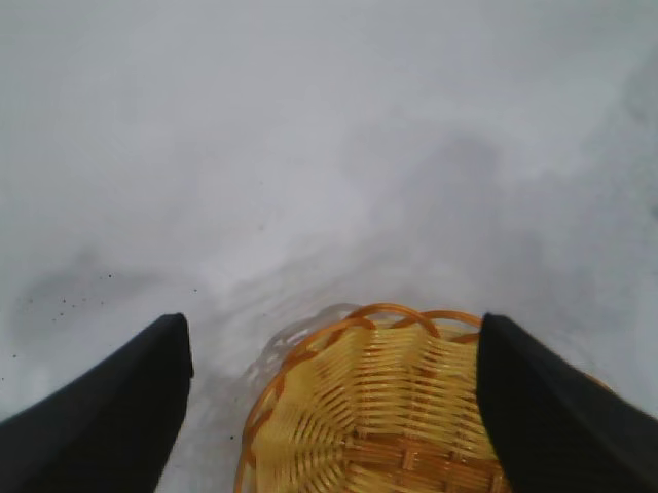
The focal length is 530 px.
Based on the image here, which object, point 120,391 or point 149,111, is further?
point 149,111

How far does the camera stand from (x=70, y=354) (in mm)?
222

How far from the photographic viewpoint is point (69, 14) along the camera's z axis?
0.25 m

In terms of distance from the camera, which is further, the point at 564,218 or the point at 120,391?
the point at 564,218

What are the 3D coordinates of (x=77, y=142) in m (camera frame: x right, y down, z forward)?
(-0.116, -0.041, 0.240)

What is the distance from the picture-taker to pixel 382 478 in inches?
8.55

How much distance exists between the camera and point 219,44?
264 mm

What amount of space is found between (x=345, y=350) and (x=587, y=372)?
0.463ft

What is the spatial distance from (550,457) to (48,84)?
0.25 meters

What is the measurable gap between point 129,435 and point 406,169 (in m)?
0.21

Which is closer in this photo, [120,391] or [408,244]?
[120,391]

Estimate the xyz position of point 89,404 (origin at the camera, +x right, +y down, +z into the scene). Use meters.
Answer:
(-0.038, 0.026, 0.083)

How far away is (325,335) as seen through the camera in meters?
0.21

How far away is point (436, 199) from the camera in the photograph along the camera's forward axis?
0.908 ft

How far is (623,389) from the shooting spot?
274 mm

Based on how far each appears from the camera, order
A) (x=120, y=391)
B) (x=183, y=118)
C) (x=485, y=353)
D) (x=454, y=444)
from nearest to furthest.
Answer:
(x=120, y=391) → (x=485, y=353) → (x=454, y=444) → (x=183, y=118)

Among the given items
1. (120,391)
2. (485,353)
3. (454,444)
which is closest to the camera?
(120,391)

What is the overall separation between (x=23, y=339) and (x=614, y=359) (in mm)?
279

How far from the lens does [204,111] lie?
0.26 metres

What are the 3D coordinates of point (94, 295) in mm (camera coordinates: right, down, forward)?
(-103, 27, 229)

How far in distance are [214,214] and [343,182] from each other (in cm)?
6.6

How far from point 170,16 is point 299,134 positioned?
0.275ft

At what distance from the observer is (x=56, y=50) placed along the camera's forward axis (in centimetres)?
24.4
